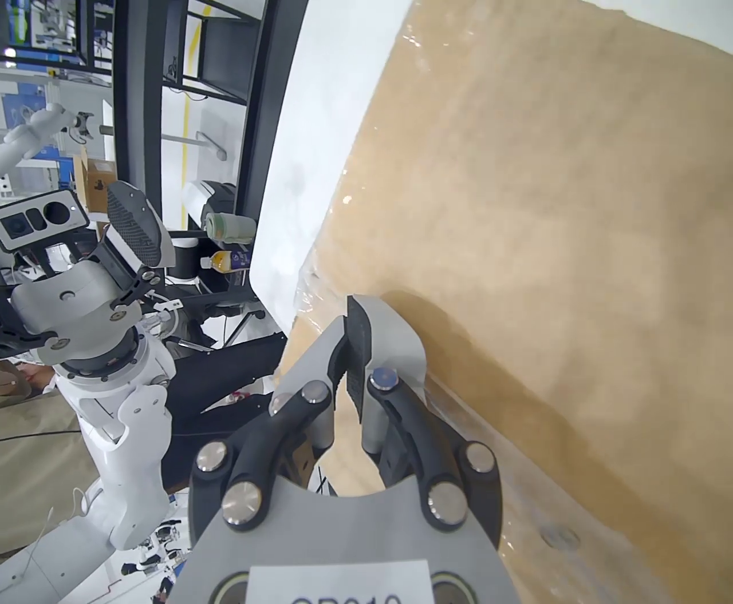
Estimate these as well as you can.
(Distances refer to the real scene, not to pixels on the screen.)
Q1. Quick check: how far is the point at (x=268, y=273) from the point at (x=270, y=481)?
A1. 464 millimetres

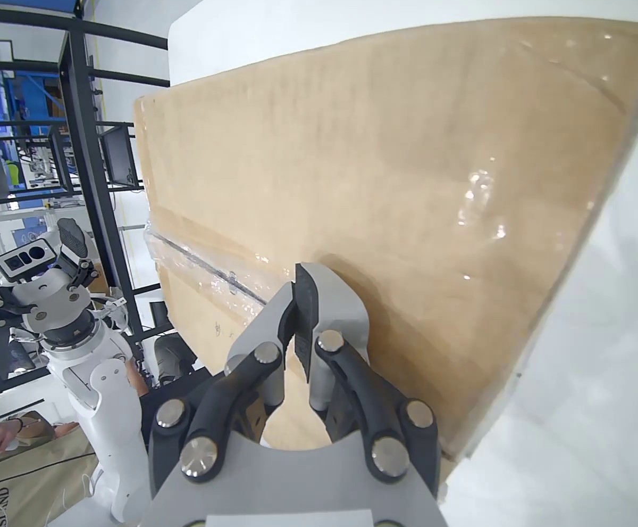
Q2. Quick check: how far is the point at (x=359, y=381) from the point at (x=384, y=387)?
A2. 8 millimetres

